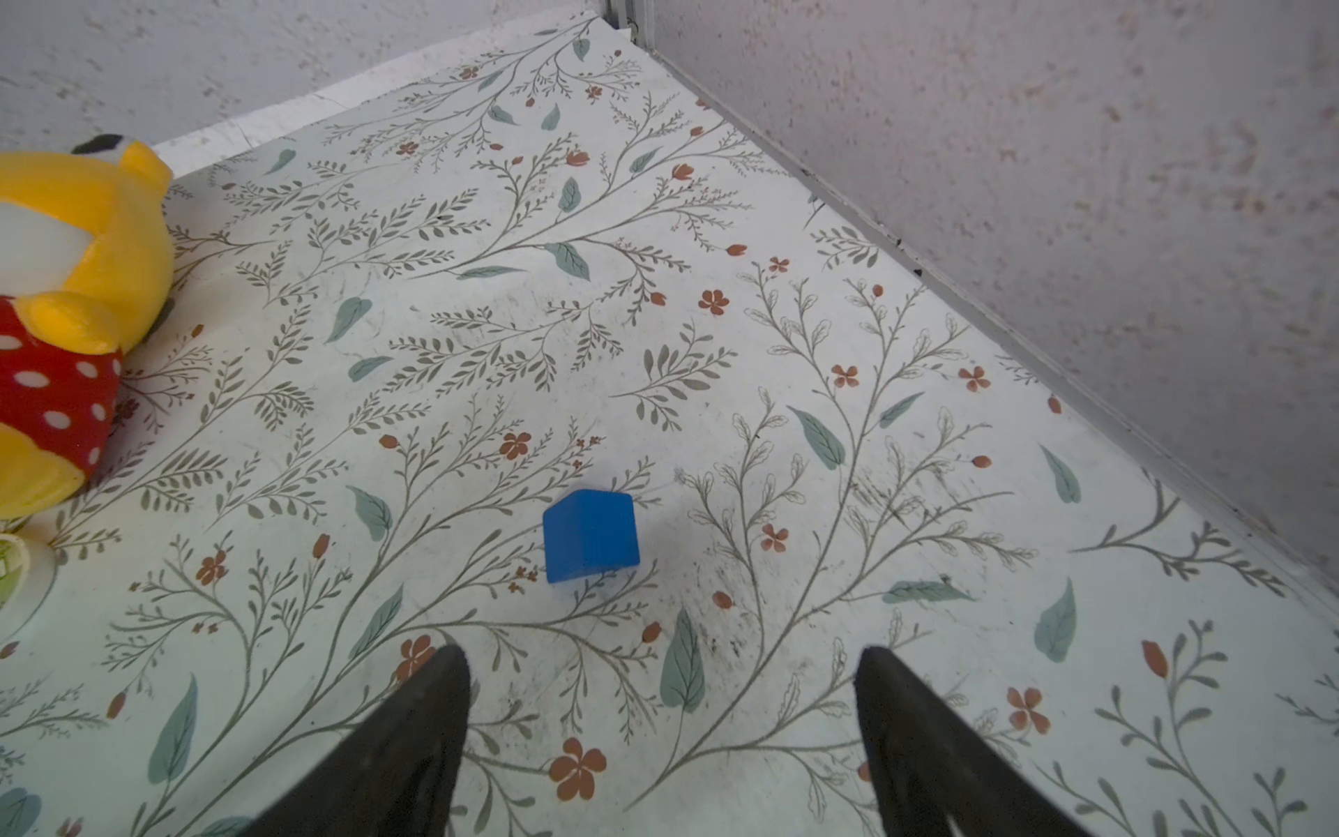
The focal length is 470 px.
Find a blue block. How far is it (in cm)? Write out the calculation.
Position in the image: (592, 535)
Opposite edges: (543, 539), (636, 527)
Apparent size = √((636 - 543)² + (539 - 527)²) = 94 px
True size ≈ 4.0 cm
Distance from the camera = focal length · true size / apparent size = 470 · 4.0 / 94 = 20.0 cm
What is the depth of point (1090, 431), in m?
0.217
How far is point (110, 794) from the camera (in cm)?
17.2
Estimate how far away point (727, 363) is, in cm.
24.5
